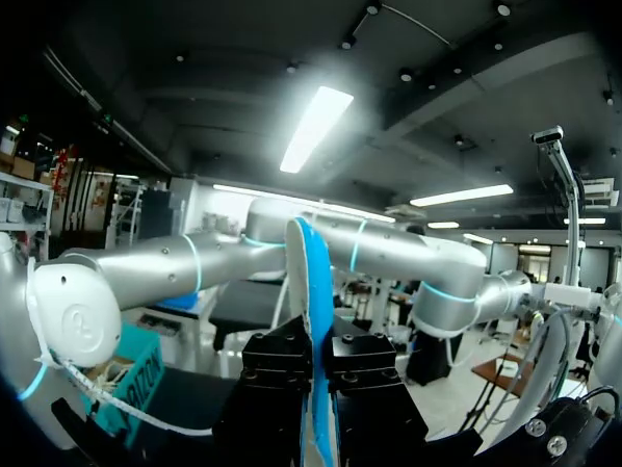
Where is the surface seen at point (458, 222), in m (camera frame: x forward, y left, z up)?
(4.817, -3.826, 0.315)

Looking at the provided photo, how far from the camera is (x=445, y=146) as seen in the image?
8.927 ft

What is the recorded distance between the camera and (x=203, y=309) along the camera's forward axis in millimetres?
1281

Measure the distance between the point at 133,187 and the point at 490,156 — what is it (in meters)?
6.809

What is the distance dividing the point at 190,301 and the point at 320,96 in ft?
6.027

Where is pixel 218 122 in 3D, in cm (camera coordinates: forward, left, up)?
(306.4, 152.4, 182.9)

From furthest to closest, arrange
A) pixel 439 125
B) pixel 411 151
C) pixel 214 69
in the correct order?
pixel 411 151 → pixel 439 125 → pixel 214 69

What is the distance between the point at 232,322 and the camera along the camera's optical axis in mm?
1178

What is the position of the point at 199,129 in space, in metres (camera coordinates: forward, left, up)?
(3.318, 2.048, 1.895)

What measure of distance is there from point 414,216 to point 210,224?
496.8 cm

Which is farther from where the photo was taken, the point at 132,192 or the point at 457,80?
the point at 132,192

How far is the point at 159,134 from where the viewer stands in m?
3.134

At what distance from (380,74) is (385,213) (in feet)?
12.351

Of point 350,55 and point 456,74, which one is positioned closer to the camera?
point 456,74

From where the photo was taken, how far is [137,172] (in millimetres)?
4291

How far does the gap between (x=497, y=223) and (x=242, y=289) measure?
633.9 centimetres

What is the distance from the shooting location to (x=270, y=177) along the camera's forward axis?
16.113 ft

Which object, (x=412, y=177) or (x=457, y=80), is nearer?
(x=457, y=80)

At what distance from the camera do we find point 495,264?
4190 mm

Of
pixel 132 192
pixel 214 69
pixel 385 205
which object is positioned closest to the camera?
pixel 214 69

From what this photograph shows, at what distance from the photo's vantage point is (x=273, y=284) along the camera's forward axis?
8.171ft

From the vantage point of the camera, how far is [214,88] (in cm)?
200.8

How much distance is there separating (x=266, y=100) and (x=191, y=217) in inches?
145.76
